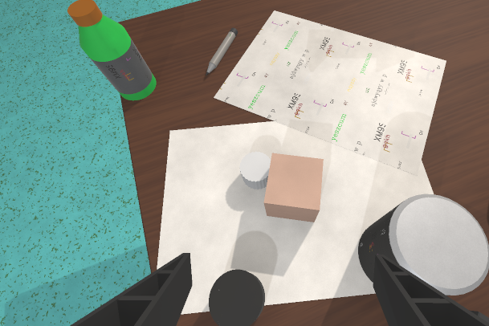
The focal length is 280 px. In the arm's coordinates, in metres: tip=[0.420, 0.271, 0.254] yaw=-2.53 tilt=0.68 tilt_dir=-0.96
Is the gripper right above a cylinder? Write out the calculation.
Cylinder: pixel (236, 299)
Spot straight below the gripper: (283, 281)
Offset right in the picture ≈ -0.044 m
Offset up in the picture ≈ -0.016 m
Picture right, in the arm's axes = (cos(yaw), sin(yaw)) = (cos(-2.53), sin(-2.53)) = (-0.819, -0.574)
Picture up, in the arm's axes = (-sin(yaw), cos(yaw)) = (0.574, -0.819)
Move = offset right * picture right + offset up * picture up = -0.044 * (-0.819, -0.574) + (-0.016) * (0.574, -0.819) = (0.027, 0.038) m
Target = tip + move = (0.420, 0.271) + (0.027, 0.038) = (0.447, 0.309) m
Length of the move = sqrt(0.027^2 + 0.038^2) = 0.047 m
Lined up (within 0.02 m)? 0.047 >= 0.02, so no
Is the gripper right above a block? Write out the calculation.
Block: pixel (294, 187)
Spot straight below the gripper: (283, 281)
Offset right in the picture ≈ 0.011 m
Offset up in the picture ≈ 0.086 m
Picture right, in the arm's axes = (cos(yaw), sin(yaw)) = (cos(-2.53), sin(-2.53)) = (-0.819, -0.574)
Picture up, in the arm's axes = (-sin(yaw), cos(yaw)) = (0.574, -0.819)
Move = offset right * picture right + offset up * picture up = 0.011 * (-0.819, -0.574) + 0.086 * (0.574, -0.819) = (0.040, -0.077) m
Target = tip + move = (0.420, 0.271) + (0.040, -0.077) = (0.460, 0.194) m
Length of the move = sqrt(0.040^2 + (-0.077)^2) = 0.087 m
Lined up (within 0.02 m)? 0.087 >= 0.02, so no
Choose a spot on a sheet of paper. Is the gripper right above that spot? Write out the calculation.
Sheet of paper: pixel (339, 88)
Spot straight below the gripper: (283, 281)
Offset right in the picture ≈ 0.085 m
Offset up in the picture ≈ 0.258 m
Picture right, in the arm's axes = (cos(yaw), sin(yaw)) = (cos(-2.53), sin(-2.53)) = (-0.819, -0.574)
Picture up, in the arm's axes = (-sin(yaw), cos(yaw)) = (0.574, -0.819)
Move = offset right * picture right + offset up * picture up = 0.085 * (-0.819, -0.574) + 0.258 * (0.574, -0.819) = (0.078, -0.260) m
Target = tip + move = (0.420, 0.271) + (0.078, -0.260) = (0.498, 0.011) m
Length of the move = sqrt(0.078^2 + (-0.260)^2) = 0.271 m
Lined up (within 0.02 m)? 0.271 >= 0.02, so no
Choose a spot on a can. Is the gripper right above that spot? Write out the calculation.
Can: pixel (429, 243)
Spot straight below the gripper: (283, 281)
Offset right in the picture ≈ 0.109 m
Offset up in the picture ≈ 0.023 m
Picture right, in the arm's axes = (cos(yaw), sin(yaw)) = (cos(-2.53), sin(-2.53)) = (-0.819, -0.574)
Picture up, in the arm's axes = (-sin(yaw), cos(yaw)) = (0.574, -0.819)
Move = offset right * picture right + offset up * picture up = 0.109 * (-0.819, -0.574) + 0.023 * (0.574, -0.819) = (-0.076, -0.081) m
Target = tip + move = (0.420, 0.271) + (-0.076, -0.081) = (0.344, 0.190) m
Length of the move = sqrt((-0.076)^2 + (-0.081)^2) = 0.111 m
Lined up (within 0.02 m)? 0.111 >= 0.02, so no
